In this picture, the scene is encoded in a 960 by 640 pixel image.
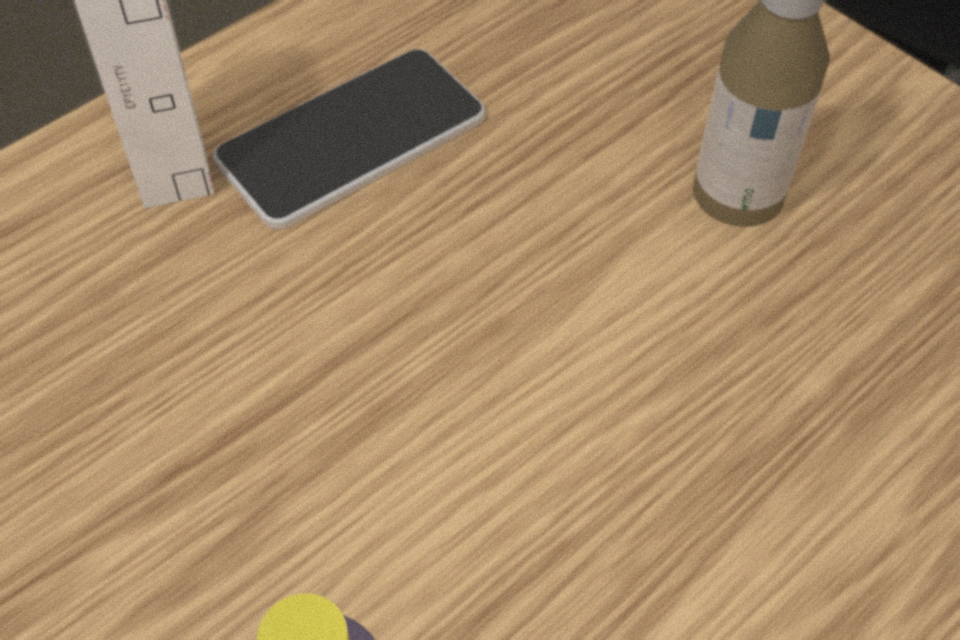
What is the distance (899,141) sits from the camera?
0.723 m

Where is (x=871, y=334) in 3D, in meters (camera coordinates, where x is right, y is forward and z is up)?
(0.209, 0.640, -0.008)

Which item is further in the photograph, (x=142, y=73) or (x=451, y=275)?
(x=451, y=275)

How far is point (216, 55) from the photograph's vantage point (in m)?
0.764

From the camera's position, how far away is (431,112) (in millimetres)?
724

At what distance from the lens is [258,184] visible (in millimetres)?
689

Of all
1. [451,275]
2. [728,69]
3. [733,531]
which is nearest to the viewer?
[733,531]

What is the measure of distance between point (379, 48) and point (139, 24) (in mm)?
210

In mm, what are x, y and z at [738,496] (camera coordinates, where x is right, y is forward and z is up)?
(126, 583, -86)

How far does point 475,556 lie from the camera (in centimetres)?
56.4

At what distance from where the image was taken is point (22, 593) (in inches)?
21.74

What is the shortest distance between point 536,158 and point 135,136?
230mm

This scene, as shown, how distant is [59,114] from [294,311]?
1361mm

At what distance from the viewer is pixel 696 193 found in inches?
27.21

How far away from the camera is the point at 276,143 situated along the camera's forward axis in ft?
2.322

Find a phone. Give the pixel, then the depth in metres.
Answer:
(347, 137), 0.711 metres

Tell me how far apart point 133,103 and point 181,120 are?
0.028 meters

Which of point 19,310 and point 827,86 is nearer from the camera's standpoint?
point 19,310
